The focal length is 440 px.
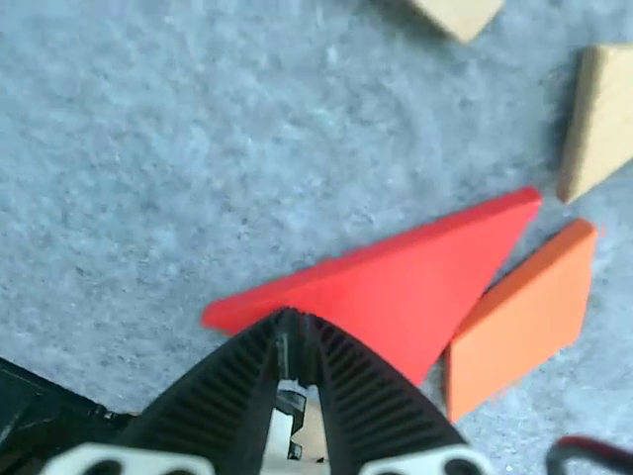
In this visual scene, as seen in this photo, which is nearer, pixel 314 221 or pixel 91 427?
pixel 314 221

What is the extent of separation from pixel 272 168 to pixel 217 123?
0.017 meters

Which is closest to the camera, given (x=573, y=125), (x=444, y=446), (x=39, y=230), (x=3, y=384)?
(x=444, y=446)

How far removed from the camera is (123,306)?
0.440 ft

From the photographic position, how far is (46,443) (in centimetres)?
16.0

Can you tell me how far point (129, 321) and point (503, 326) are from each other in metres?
0.113

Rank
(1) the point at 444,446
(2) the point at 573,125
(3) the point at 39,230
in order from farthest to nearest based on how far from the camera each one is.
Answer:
(3) the point at 39,230 > (2) the point at 573,125 > (1) the point at 444,446

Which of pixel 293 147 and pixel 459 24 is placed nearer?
pixel 459 24

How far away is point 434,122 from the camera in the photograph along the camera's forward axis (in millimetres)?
103

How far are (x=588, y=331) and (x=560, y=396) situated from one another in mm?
28

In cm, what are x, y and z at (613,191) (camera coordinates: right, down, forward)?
(7.0, -1.1, 11.0)

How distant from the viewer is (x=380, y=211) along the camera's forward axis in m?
0.115

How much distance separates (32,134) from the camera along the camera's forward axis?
0.108 metres

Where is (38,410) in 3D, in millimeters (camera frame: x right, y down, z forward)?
(-100, 59, 153)

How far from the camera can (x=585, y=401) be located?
0.148m

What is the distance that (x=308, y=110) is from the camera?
0.103 metres

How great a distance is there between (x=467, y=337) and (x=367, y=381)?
0.052 metres

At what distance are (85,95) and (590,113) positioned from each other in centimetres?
11.1

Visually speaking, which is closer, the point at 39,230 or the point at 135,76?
the point at 135,76

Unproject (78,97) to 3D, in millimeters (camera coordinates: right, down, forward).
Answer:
(-58, -32, 103)

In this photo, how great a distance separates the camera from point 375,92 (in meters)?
0.100

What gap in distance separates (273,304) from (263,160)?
40mm

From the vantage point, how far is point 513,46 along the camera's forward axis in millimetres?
95
